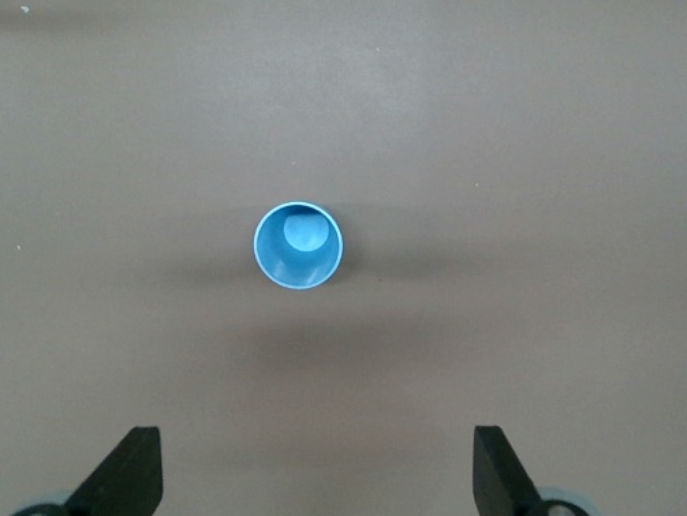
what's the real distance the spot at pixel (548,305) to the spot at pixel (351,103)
about 312 millimeters
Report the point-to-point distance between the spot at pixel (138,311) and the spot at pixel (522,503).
about 546 millimeters
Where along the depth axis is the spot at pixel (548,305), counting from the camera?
about 593 millimeters
